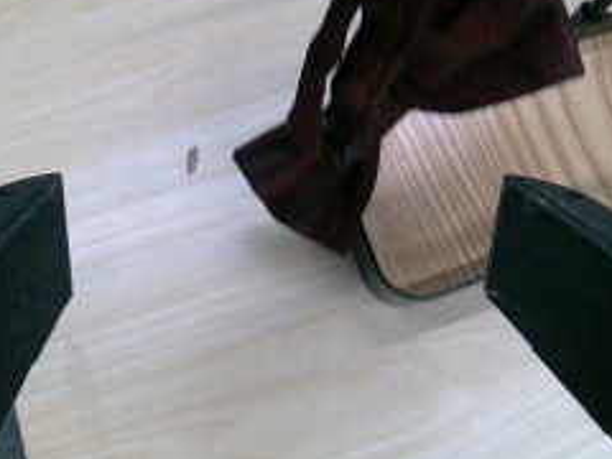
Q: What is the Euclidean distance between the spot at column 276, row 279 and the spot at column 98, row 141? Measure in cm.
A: That's roughly 11.4 cm.
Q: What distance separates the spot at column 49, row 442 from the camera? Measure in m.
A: About 0.234 m from the camera.
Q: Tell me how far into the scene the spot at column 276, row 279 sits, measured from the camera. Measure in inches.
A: About 10.2 in from the camera.
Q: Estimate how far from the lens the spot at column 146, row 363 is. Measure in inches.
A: The spot at column 146, row 363 sits about 9.7 in away.
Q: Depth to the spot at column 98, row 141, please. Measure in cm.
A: It's about 27.0 cm away.
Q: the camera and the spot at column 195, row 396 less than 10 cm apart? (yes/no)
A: no
